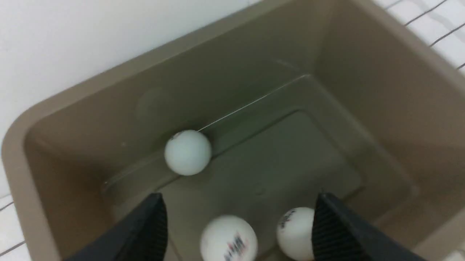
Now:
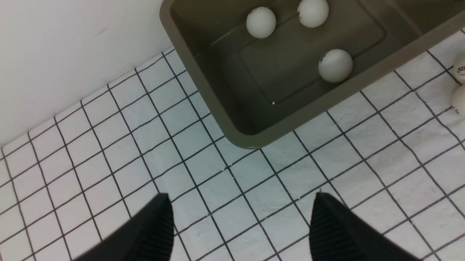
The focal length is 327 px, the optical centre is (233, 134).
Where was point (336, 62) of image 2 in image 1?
[307, 234]
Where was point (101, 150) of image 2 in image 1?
out of view
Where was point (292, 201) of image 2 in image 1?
out of view
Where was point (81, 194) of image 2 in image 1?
out of view
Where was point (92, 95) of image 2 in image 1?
out of view
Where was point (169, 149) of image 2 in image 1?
out of view
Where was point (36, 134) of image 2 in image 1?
out of view
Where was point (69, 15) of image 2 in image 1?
out of view
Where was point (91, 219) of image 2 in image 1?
out of view
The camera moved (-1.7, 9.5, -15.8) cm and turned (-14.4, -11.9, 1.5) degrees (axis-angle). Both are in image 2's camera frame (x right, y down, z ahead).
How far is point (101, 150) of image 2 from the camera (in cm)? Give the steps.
Same point in image 1: out of view, so can't triangulate
Depth by eye: about 46.6 cm
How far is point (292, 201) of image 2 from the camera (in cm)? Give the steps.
Same point in image 1: out of view, so can't triangulate
Depth by eye: about 39.0 cm
